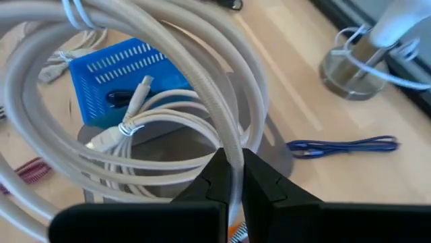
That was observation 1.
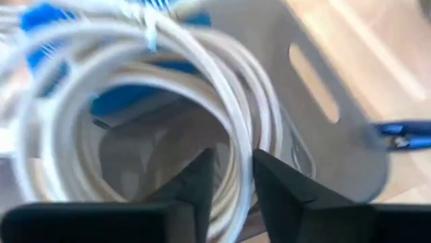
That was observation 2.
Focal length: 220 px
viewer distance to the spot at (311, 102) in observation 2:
20 centimetres
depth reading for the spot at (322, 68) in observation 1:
35 centimetres
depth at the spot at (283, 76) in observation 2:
21 centimetres
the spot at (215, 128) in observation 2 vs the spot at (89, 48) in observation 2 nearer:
the spot at (89, 48) in observation 2
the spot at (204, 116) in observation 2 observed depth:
21 centimetres
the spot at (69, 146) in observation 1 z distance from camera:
13 centimetres
